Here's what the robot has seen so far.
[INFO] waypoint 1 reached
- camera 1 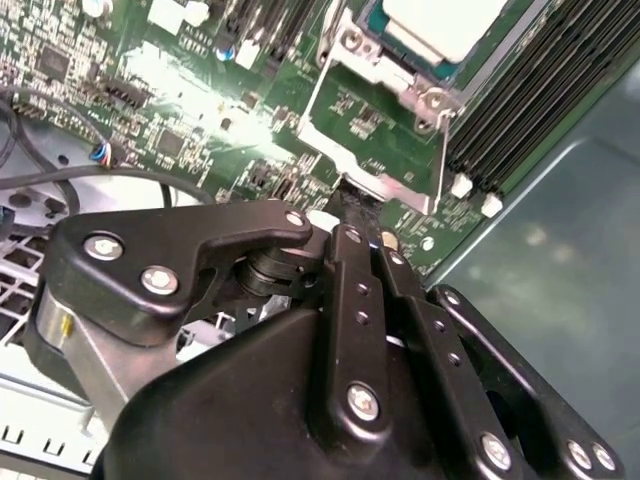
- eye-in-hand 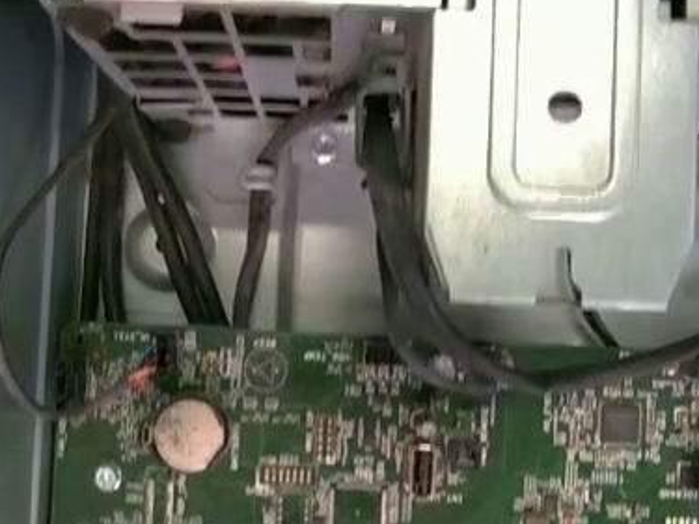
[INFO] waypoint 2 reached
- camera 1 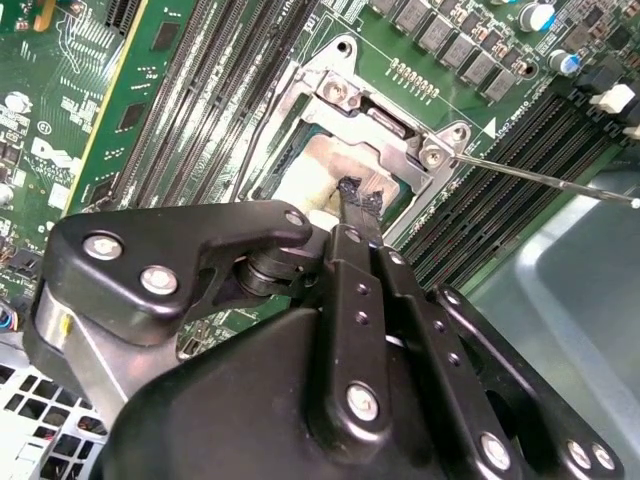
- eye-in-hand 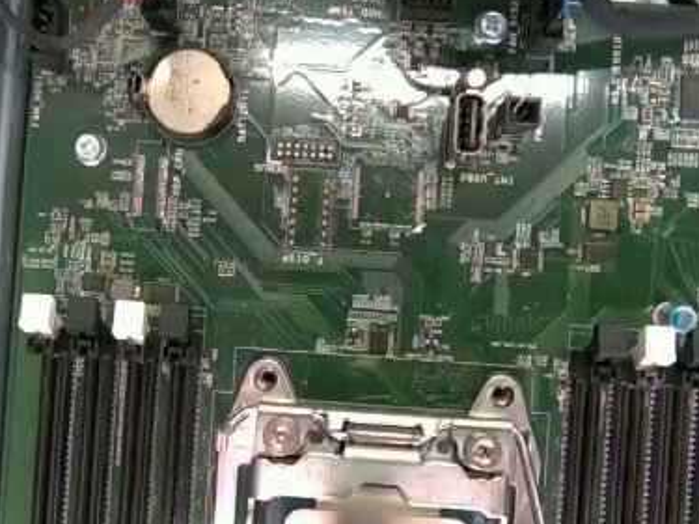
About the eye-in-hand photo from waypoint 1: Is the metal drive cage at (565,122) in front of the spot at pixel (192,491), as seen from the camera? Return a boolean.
true
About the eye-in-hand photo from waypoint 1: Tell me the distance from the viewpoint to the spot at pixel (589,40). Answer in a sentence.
It's about 13.5 cm away.
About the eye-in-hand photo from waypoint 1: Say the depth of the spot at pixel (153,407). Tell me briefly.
Maybe 20.9 cm.
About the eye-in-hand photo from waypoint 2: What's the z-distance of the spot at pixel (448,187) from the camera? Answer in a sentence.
The spot at pixel (448,187) sits about 17.9 cm away.
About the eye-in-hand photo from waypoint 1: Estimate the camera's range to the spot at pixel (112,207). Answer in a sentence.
That's 22.7 cm.
